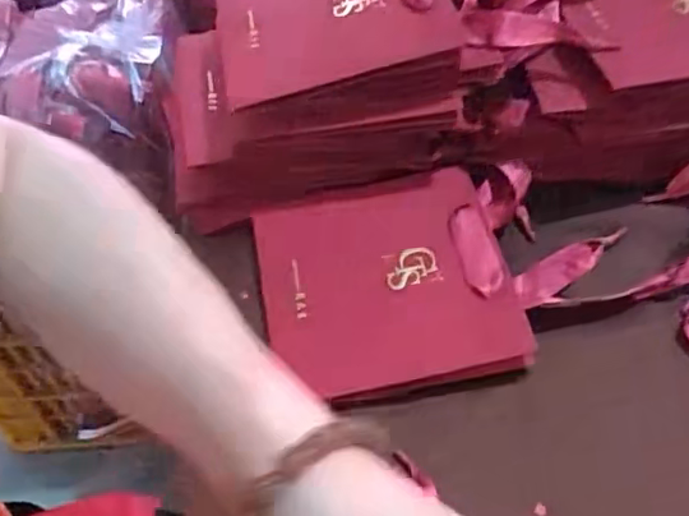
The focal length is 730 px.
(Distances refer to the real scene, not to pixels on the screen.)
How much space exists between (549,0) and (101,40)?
35.6 cm

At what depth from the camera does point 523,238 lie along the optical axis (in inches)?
18.02

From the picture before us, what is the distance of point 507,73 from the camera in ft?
1.423

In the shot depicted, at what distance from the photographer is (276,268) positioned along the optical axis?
437 mm

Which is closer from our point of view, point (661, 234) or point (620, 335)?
point (620, 335)

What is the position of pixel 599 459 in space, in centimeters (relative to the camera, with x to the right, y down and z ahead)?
(14.4, 11.4, 41.1)

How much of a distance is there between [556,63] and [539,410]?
0.203 meters

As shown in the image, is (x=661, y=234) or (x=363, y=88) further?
(x=661, y=234)

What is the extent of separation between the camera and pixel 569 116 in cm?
42.6

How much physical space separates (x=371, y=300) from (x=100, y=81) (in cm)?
31.8

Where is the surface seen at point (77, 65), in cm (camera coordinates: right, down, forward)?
(-21.2, -15.2, 57.6)

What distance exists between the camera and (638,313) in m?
0.419

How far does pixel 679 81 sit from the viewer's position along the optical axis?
407 mm

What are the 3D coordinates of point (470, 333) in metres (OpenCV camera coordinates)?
(0.068, 0.041, 0.392)

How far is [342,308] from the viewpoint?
0.417 m

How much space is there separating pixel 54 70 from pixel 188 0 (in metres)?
0.202

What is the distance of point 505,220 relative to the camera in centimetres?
45.6

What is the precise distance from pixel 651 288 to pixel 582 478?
0.116m

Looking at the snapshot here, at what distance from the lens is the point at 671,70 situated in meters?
0.411

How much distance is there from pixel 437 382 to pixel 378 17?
0.704 ft

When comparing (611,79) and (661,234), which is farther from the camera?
(661,234)
